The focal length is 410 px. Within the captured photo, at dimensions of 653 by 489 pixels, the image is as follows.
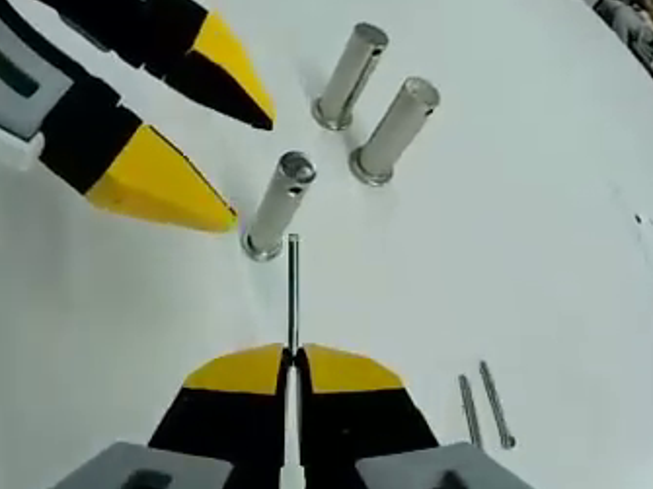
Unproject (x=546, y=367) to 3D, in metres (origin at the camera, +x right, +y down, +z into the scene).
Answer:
(0.131, 0.078, 0.214)

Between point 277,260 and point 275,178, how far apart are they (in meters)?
0.057

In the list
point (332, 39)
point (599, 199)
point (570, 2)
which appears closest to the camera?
point (332, 39)

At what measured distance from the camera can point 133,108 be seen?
0.640 ft

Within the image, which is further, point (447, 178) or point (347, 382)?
point (447, 178)

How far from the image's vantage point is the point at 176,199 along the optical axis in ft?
0.359

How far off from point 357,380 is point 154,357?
0.307 ft

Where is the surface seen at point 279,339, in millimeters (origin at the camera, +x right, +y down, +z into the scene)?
(-19, 41, 172)

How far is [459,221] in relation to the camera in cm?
23.9

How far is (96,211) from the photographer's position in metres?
0.165

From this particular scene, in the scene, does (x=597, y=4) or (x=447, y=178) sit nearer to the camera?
(x=447, y=178)

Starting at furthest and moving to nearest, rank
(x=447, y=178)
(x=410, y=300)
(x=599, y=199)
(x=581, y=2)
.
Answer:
1. (x=581, y=2)
2. (x=599, y=199)
3. (x=447, y=178)
4. (x=410, y=300)

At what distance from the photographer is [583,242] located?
27.8cm

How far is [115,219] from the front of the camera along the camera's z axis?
0.551 ft

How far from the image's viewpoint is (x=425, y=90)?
18.0cm

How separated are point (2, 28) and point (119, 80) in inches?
5.35

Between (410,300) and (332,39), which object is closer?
(410,300)

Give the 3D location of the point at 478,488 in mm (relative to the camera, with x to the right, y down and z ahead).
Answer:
(25, 39, 54)

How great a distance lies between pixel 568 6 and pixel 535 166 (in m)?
0.625

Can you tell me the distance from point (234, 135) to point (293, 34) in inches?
4.40

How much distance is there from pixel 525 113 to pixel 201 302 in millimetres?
315

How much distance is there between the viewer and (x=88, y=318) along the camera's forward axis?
0.146m

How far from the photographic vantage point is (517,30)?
17.04 inches
